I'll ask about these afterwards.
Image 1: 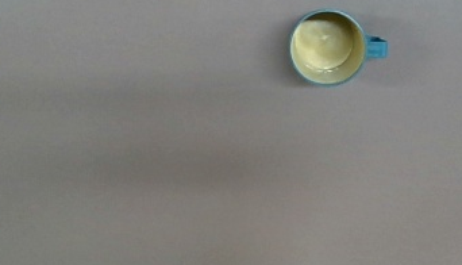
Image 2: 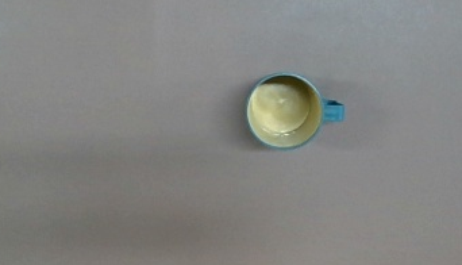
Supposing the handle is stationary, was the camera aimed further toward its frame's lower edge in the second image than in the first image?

no

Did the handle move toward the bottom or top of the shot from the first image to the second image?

bottom

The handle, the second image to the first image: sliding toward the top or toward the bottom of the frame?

toward the top

